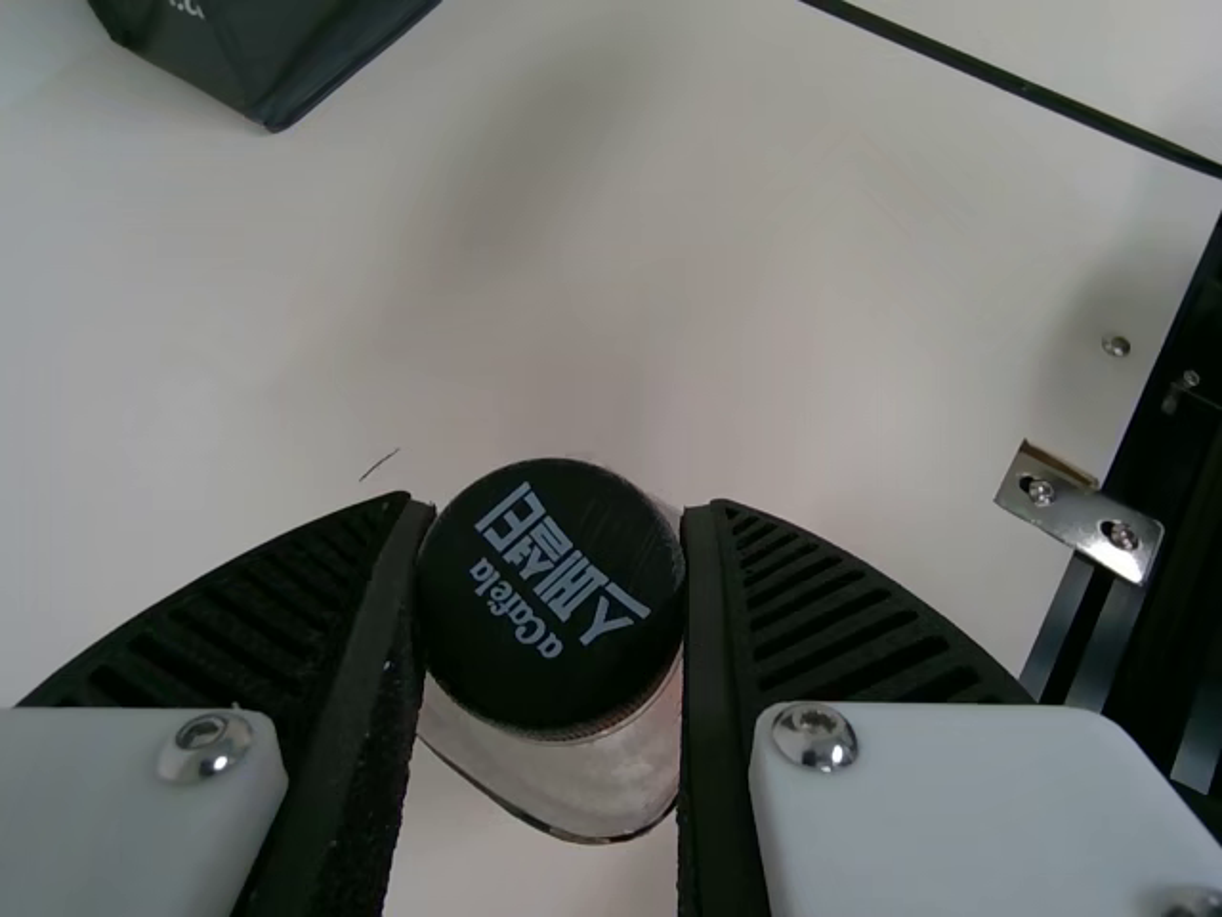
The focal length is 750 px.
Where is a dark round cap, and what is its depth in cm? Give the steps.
Pixel: (548, 572)
Edge pixels: (551, 459), (551, 730)
Size in the image = 730 - 459 = 271 px
Actual size: about 3.9 cm
Distance from the camera = focal length * actual size / size in the image = 750 * 3.9 / 271 = 10.8 cm
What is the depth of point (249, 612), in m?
0.092
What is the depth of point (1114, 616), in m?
0.320
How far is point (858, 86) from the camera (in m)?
0.447
